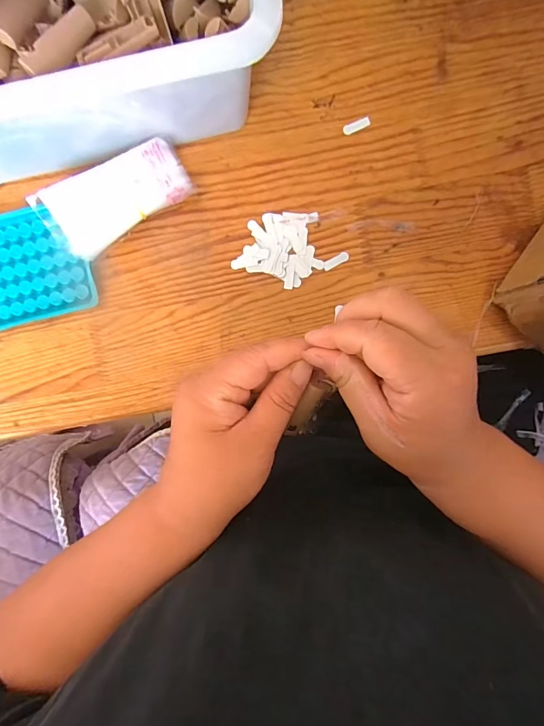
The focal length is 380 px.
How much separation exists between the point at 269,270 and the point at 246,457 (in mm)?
172

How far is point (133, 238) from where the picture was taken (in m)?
0.32

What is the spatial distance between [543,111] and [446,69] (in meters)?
0.08

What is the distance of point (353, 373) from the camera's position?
20.8 centimetres

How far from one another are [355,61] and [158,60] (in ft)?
0.60

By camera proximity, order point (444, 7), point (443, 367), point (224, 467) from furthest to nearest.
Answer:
point (444, 7), point (224, 467), point (443, 367)

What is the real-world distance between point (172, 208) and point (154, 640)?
0.30 meters

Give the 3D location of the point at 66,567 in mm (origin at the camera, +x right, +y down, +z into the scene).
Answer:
(-131, 130, 245)

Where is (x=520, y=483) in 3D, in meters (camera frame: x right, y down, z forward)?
(0.146, 0.071, 0.227)

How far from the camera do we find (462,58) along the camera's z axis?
0.31m

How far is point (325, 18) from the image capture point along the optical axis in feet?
1.03

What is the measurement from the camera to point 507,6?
12.06 inches

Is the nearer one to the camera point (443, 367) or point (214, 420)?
point (443, 367)

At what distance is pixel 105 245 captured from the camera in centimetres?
32.0

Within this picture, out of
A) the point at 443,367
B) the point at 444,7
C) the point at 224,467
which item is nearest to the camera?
the point at 443,367

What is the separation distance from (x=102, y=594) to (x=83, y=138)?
12.52 inches

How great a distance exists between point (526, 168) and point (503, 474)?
0.817ft

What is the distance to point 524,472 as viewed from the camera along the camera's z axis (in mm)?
232

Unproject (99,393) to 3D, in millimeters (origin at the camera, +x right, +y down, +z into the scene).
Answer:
(-148, 26, 330)

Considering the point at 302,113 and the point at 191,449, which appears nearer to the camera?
the point at 191,449

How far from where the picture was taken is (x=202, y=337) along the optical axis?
32.8 cm

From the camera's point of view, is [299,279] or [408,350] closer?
[408,350]

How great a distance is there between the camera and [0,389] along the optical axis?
0.33 meters
